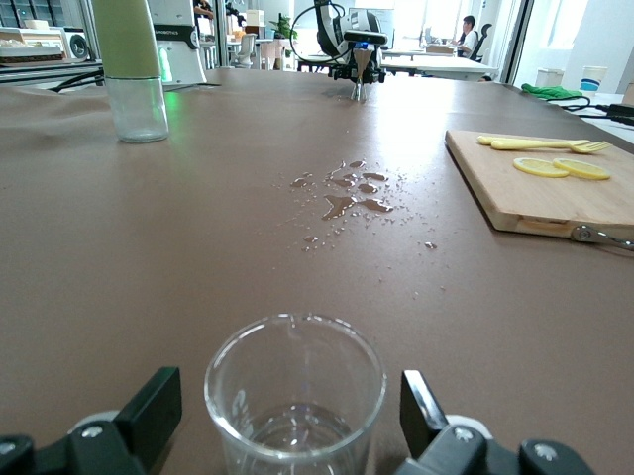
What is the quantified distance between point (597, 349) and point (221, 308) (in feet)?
0.674

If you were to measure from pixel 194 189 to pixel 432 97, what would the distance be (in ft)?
2.931

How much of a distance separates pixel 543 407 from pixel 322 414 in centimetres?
9.8

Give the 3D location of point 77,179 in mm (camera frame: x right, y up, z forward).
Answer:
(-251, 62, 395)

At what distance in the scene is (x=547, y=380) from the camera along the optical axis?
181 mm

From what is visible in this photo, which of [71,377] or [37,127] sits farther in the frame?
[37,127]

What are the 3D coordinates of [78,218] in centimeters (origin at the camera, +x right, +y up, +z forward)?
(-20.0, 1.8, 31.6)

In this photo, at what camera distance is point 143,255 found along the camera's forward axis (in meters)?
0.268

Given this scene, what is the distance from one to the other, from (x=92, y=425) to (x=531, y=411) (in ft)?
0.553

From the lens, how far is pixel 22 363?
0.585ft

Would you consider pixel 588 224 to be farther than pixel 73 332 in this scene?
Yes

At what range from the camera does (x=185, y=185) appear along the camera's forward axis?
390 mm

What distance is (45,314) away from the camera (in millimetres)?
210

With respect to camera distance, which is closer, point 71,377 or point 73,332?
point 71,377

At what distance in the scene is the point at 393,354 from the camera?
19.3 centimetres

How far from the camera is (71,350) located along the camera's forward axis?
18.7 cm

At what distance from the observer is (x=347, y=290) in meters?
0.241
